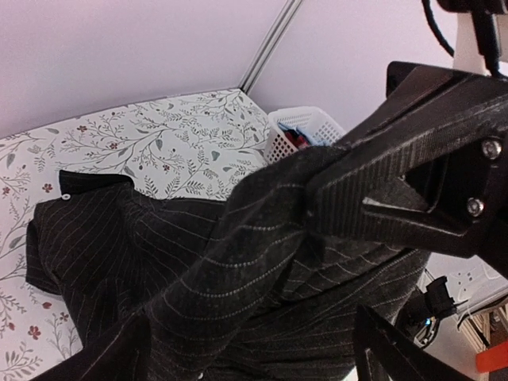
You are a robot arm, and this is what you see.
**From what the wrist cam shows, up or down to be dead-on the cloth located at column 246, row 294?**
Up.

